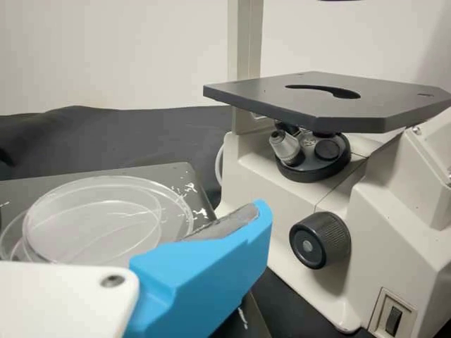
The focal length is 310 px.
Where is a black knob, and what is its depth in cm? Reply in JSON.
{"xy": [320, 239], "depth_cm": 24.6}
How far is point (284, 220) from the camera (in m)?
0.321
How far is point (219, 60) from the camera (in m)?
1.003
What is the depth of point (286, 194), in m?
0.311
